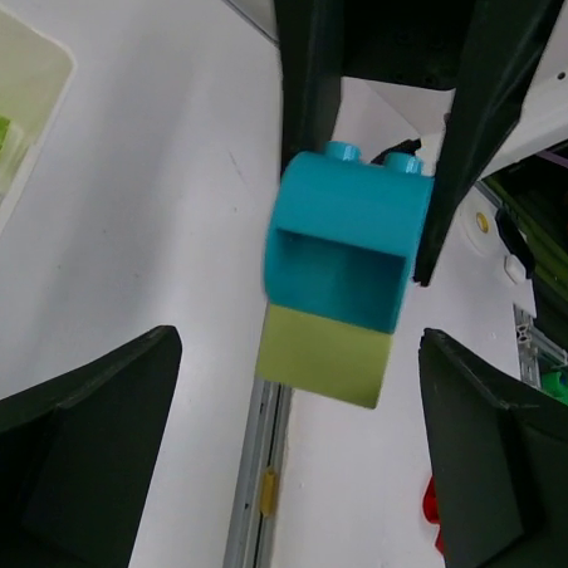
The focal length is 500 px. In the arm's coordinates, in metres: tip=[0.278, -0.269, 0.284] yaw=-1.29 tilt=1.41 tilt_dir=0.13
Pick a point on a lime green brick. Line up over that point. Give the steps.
Lime green brick: pixel (323, 356)
Spot straight below the gripper: (41, 444)
Offset right in the image ≈ -0.011 m (measured in the arm's xy plane; from this camera angle, the point appears right of the landing spot)
Offset up in the image ≈ -0.014 m (measured in the arm's xy plane; from this camera angle, the point appears above the landing spot)
Image right, in the arm's axes = (cos(yaw), sin(yaw)) = (cos(-1.29), sin(-1.29)) = (0.277, -0.961)
Image up, in the arm's axes = (-sin(yaw), cos(yaw)) = (0.961, 0.277)
Move = offset right · image right + offset up · image up = -0.011 · (0.277, -0.961) + (-0.014) · (0.961, 0.277) = (-0.017, 0.007) m
New position = tip + move = (0.278, -0.269) + (-0.017, 0.007) = (0.261, -0.262) m
Distance to move = √((-0.017)² + 0.007²) = 0.018 m
Lined up to begin with (within 0.02 m)? 0.018 < 0.02, so yes
